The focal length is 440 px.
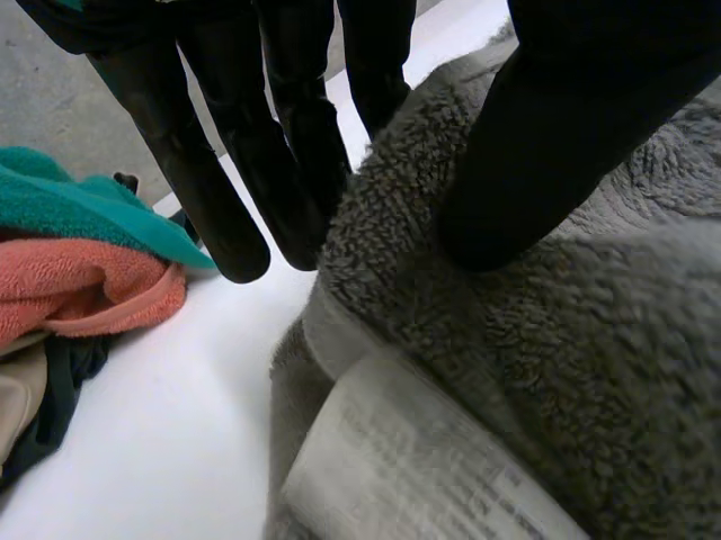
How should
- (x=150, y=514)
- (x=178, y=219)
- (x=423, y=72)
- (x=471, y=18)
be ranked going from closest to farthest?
(x=150, y=514), (x=178, y=219), (x=423, y=72), (x=471, y=18)

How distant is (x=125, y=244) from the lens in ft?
0.843

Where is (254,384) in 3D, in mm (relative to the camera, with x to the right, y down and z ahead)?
(-48, 50, 199)

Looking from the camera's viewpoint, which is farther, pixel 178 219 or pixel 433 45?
pixel 433 45

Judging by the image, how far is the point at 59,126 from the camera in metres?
0.492

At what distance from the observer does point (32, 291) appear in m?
0.231

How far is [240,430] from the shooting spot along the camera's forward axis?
0.596 ft

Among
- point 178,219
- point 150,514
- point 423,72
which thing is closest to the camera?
point 150,514

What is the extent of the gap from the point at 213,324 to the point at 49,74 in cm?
42.1

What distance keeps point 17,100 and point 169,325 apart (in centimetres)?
38.4

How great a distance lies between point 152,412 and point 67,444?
0.052 meters

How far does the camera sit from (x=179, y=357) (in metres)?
0.241

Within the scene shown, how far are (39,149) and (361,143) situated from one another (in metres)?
0.378

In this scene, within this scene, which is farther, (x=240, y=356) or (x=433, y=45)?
(x=433, y=45)

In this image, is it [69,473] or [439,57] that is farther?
[439,57]

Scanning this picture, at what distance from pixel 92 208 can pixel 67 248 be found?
32mm

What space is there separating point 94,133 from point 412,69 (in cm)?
37.4

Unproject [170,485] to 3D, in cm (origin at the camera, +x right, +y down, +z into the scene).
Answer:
(-7.6, 8.5, 17.5)

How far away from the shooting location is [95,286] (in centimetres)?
25.9

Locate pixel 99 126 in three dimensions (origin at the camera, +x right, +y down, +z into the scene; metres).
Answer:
(-0.307, -0.173, 0.514)

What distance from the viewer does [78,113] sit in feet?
1.639

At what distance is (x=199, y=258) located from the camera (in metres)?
0.278

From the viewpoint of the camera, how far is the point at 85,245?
0.245 m
